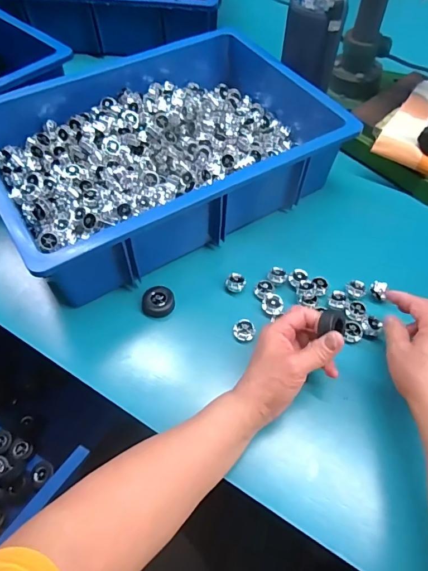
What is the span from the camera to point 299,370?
370mm

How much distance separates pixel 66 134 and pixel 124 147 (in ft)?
0.29

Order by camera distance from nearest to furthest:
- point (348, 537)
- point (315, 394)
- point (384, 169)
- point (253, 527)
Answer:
1. point (348, 537)
2. point (315, 394)
3. point (253, 527)
4. point (384, 169)

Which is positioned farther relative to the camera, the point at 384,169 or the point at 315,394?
the point at 384,169

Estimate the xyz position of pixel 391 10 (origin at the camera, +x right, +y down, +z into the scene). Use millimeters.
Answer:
(313, -484, 719)

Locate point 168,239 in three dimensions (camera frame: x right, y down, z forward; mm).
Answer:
(-54, -56, 492)

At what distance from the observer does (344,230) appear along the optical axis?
607mm

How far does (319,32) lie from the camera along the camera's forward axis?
575 mm

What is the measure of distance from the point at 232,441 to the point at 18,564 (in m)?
0.18

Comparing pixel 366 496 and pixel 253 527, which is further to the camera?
pixel 253 527

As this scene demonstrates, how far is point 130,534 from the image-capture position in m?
0.32

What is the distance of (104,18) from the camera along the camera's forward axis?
0.79 m

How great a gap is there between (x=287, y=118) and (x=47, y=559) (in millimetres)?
653

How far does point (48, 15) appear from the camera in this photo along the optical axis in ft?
2.68

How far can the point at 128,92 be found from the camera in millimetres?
637

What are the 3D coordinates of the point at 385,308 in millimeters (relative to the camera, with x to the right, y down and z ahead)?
(214, 28, 504)

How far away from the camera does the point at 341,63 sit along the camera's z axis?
27.62 inches

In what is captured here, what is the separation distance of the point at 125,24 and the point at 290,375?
2.489 ft

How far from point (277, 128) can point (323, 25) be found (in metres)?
0.15

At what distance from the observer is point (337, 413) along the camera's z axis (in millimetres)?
426

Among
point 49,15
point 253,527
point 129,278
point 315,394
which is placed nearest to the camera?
point 315,394

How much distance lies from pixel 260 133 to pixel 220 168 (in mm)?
119

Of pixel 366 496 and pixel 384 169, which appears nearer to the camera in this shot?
pixel 366 496
